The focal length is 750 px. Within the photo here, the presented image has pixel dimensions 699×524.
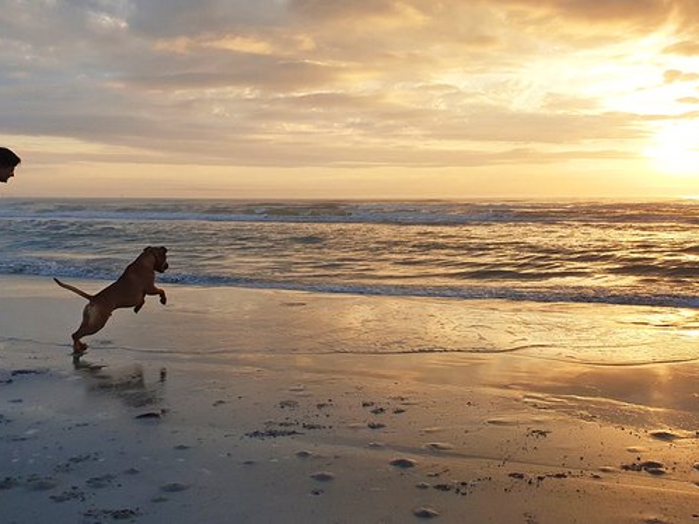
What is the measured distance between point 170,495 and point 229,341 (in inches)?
146

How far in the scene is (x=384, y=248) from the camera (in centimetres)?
1783

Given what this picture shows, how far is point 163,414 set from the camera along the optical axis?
14.6ft

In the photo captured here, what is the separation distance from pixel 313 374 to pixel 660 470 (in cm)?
259

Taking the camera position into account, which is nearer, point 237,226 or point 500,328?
point 500,328

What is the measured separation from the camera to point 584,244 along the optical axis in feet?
60.3

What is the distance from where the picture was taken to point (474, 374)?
5.62m

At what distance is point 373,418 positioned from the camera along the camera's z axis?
4.42 metres

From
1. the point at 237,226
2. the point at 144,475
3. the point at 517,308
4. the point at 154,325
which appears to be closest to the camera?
the point at 144,475

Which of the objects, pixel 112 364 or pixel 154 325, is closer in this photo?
pixel 112 364

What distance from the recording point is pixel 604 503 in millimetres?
3250

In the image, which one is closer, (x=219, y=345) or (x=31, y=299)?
(x=219, y=345)

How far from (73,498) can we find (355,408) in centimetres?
194

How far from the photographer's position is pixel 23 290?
10425 mm

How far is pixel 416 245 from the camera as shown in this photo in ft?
60.3

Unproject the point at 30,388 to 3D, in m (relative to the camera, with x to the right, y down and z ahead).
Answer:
(-2.18, 0.87, 4.98)

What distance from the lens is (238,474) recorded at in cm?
346

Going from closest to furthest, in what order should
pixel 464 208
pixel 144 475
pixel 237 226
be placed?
pixel 144 475, pixel 237 226, pixel 464 208

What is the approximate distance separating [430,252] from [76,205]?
43620 mm

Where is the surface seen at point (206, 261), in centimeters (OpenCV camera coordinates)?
(-290, -1, 1507)

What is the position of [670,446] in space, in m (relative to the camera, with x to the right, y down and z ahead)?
(1.67, 0.96, 4.05)

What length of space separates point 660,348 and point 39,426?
5.22 meters

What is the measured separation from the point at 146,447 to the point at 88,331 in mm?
2712
